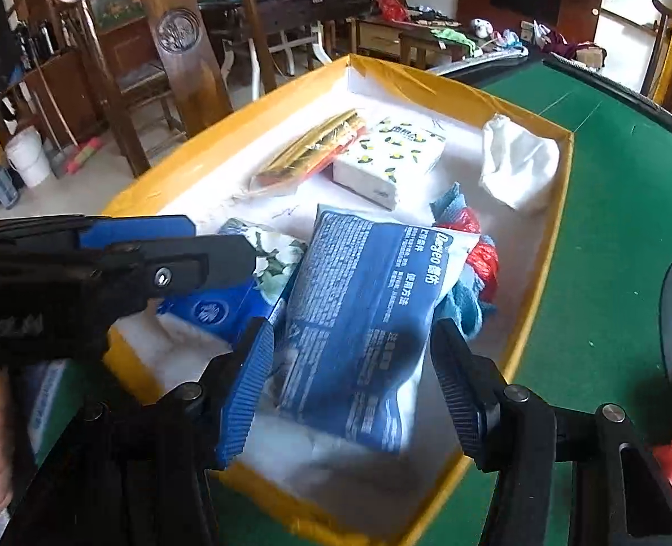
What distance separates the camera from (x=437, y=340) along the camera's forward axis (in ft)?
0.36

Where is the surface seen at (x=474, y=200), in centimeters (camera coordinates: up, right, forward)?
(4.9, 9.5, 22.2)

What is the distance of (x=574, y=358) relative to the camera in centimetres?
16.0

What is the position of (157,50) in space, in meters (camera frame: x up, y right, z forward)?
(0.438, -0.370, 0.530)

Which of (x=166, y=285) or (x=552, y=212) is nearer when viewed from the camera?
(x=166, y=285)

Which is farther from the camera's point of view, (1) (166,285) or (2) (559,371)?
(2) (559,371)

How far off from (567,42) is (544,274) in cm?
242.0

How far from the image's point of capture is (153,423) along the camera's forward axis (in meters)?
0.07

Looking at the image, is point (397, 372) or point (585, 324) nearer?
point (397, 372)

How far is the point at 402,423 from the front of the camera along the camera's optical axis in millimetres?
122

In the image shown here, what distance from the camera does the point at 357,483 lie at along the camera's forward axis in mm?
128

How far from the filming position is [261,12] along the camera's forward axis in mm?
1208

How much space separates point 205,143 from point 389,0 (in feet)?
9.04

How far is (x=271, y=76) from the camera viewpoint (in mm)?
739

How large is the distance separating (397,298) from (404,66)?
0.808 ft

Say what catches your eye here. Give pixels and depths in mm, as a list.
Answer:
- tissue pack [269,258]: 172 mm
- box [553,234]: 157 mm
- wipes pack [361,313]: 140 mm

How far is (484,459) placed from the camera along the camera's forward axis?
6.6 cm

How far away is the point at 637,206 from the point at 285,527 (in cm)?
35.9
